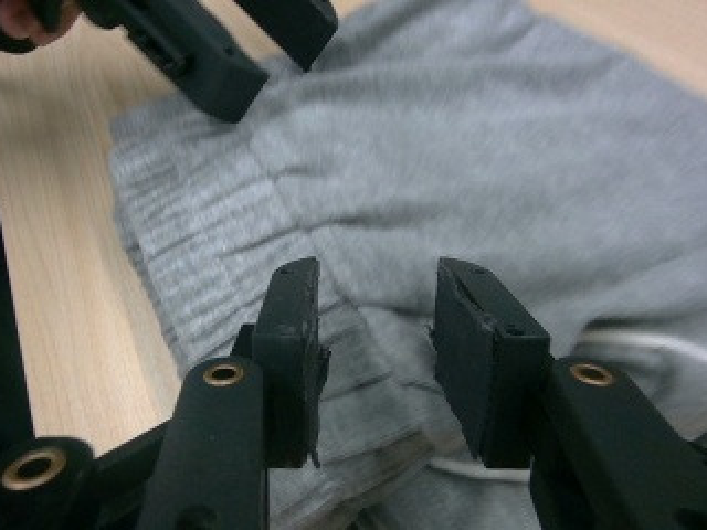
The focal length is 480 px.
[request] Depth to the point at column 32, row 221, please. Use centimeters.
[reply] 20.2 centimeters
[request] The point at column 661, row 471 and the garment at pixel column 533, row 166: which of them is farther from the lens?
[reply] the garment at pixel column 533, row 166
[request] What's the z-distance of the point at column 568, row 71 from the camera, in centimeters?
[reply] 17.6 centimeters
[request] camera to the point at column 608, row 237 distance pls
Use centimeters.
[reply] 11.5 centimeters
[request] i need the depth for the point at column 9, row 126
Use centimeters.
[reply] 24.1 centimeters
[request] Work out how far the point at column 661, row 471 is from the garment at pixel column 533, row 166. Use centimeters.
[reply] 10.5 centimeters
